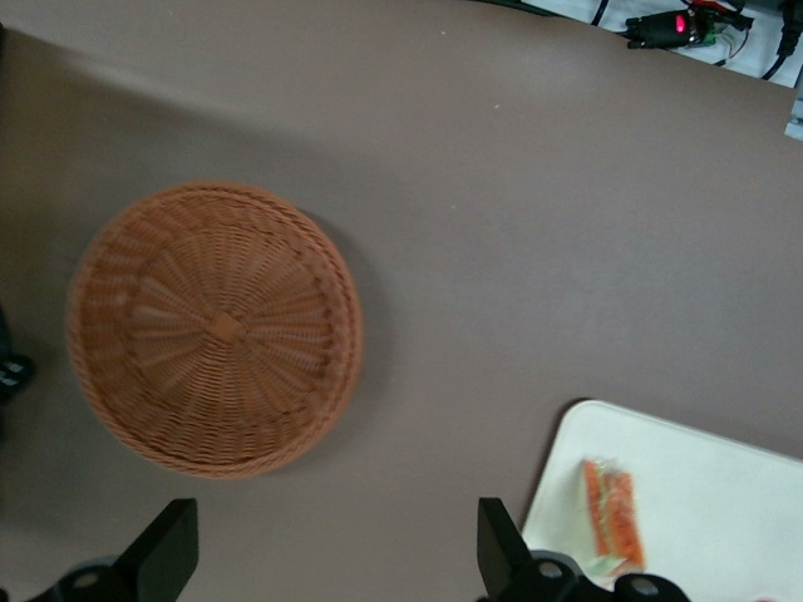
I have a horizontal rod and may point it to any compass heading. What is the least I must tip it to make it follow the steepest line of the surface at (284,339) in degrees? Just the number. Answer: 1
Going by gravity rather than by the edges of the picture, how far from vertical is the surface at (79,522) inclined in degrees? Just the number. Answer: 90
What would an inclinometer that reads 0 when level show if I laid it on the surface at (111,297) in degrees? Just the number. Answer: 51
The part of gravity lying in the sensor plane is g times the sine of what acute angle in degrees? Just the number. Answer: 4
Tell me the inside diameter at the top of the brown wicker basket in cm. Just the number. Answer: 28
